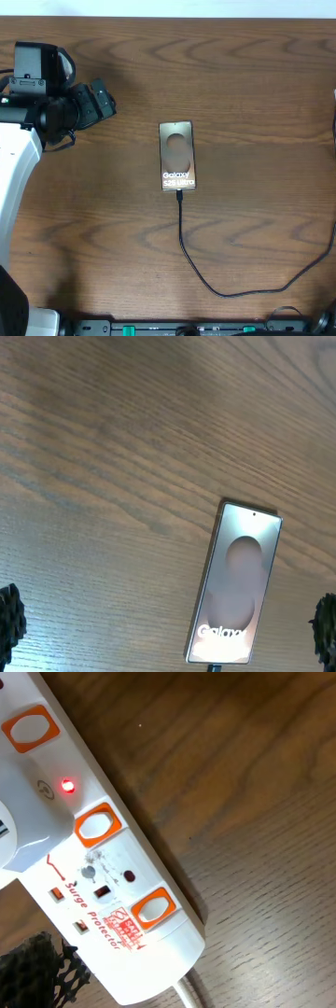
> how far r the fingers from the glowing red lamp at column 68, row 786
10.0 centimetres
